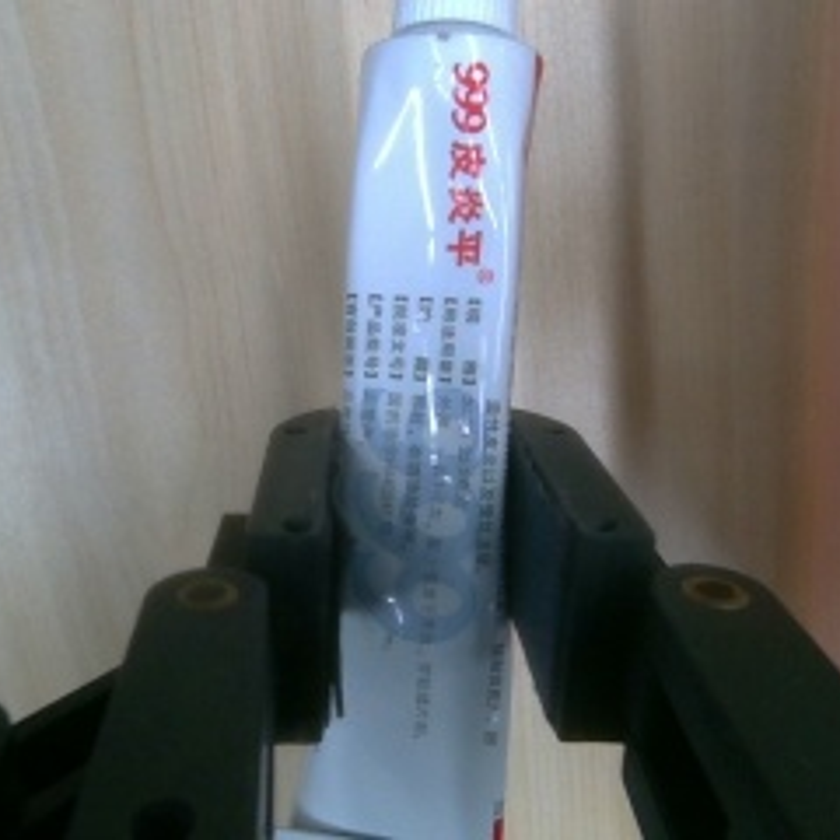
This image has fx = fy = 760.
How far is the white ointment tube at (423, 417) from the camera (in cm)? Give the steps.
Real span ~ 1.7 cm
Opposite edges: (342, 412), (506, 423)
Span in the image = sqrt((506 - 342)**2 + (423 - 412)**2) = 164 px
Depth = focal length * real span / span in the image = 760 * 1.7 / 164 = 7.9 cm
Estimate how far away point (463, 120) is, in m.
0.07
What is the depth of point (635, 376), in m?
0.17
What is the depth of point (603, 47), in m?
0.15
